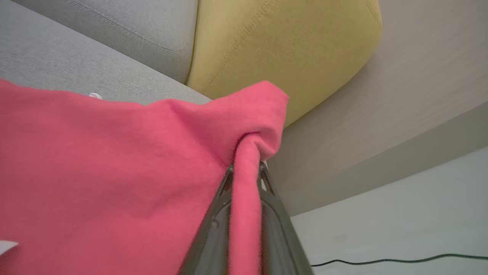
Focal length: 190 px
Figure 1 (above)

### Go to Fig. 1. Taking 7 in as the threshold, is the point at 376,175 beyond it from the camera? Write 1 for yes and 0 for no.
1

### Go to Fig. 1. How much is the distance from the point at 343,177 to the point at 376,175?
About 3.4 in apart.

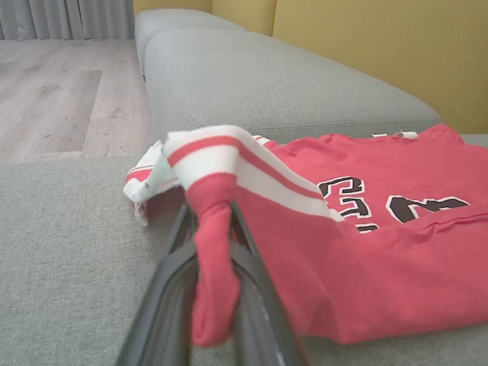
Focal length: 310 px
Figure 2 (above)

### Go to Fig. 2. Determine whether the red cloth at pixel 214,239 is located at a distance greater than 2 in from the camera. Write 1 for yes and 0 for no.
1

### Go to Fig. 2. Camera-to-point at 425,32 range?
Approximately 29.3 in.

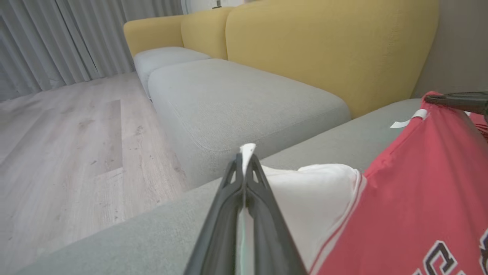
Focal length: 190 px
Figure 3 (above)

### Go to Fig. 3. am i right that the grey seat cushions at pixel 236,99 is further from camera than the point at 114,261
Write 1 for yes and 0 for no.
1

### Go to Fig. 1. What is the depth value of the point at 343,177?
18.3 in.

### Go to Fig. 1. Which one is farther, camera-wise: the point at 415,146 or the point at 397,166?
The point at 397,166 is further away.

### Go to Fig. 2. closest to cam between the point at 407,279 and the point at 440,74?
The point at 407,279 is closer.

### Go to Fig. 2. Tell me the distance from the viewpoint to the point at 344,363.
5.9 in from the camera.

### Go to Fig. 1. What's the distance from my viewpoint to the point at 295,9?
Looks like 12.4 in.

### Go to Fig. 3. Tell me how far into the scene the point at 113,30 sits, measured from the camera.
100.4 in.

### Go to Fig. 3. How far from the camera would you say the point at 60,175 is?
Roughly 36.2 in from the viewpoint.

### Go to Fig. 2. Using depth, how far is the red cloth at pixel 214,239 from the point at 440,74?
Around 32.3 in.

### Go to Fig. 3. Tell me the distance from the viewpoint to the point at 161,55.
Around 64.9 in.

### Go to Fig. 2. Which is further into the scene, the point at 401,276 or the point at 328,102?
Probably the point at 328,102.

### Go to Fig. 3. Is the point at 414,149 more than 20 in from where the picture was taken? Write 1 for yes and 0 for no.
0

